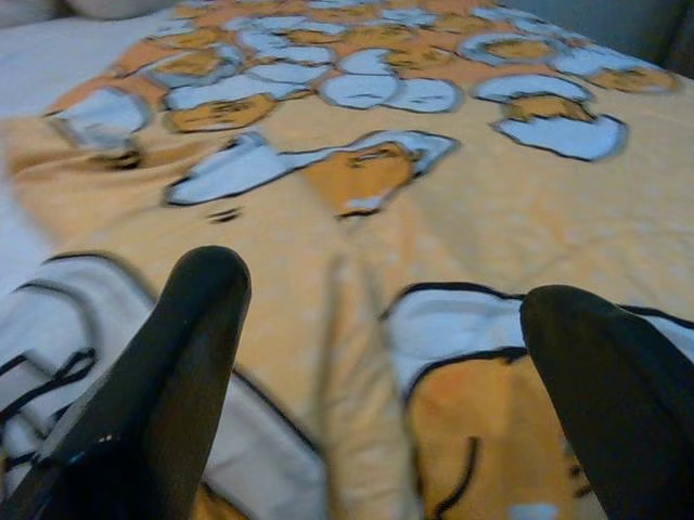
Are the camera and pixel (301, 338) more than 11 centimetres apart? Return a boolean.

True

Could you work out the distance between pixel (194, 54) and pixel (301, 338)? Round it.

Approximately 68 centimetres.

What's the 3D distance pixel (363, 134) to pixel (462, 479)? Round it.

Approximately 35 centimetres.

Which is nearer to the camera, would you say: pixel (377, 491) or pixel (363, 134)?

Pixel (377, 491).

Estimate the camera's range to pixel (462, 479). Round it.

Approximately 25 centimetres.

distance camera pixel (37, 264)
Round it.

Approximately 33 centimetres.

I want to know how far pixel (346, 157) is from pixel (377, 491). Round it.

Approximately 30 centimetres.

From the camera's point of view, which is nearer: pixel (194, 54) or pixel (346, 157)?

Pixel (346, 157).

